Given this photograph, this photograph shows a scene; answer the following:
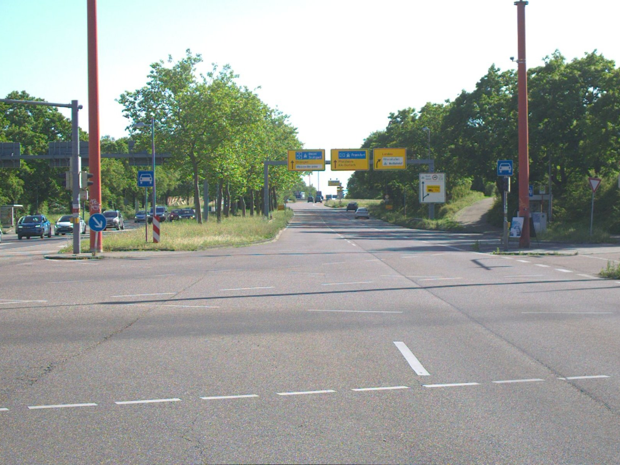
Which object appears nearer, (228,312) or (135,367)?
(135,367)

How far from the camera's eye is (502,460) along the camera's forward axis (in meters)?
8.42

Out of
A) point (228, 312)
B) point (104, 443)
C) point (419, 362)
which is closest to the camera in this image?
point (104, 443)

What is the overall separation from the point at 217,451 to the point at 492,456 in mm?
1794

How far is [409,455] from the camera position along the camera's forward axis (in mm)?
8629

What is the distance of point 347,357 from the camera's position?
46.0 feet

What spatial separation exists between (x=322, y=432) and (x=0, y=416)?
2637 mm

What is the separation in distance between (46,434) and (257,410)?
6.03 ft

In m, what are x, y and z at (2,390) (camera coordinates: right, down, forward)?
(-2.70, 1.38, 11.60)

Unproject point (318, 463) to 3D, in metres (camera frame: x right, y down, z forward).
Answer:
(0.05, 1.44, 8.33)

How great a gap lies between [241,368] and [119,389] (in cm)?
186

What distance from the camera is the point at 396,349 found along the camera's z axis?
15.0 meters

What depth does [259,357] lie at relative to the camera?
45.7ft

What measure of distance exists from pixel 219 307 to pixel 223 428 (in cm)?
1091

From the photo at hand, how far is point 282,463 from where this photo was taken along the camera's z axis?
8302 millimetres

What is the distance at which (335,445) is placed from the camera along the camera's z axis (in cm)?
898

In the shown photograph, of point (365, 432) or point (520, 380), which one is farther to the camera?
point (520, 380)

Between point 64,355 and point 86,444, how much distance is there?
511 centimetres

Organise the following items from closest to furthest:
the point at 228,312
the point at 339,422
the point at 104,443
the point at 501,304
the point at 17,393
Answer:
1. the point at 104,443
2. the point at 339,422
3. the point at 17,393
4. the point at 228,312
5. the point at 501,304

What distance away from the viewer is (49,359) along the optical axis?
13809 millimetres

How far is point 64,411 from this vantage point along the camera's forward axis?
10.4m

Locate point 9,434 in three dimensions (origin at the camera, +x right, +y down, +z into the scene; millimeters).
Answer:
(-2131, 1424, 9376)

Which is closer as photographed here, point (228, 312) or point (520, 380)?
point (520, 380)
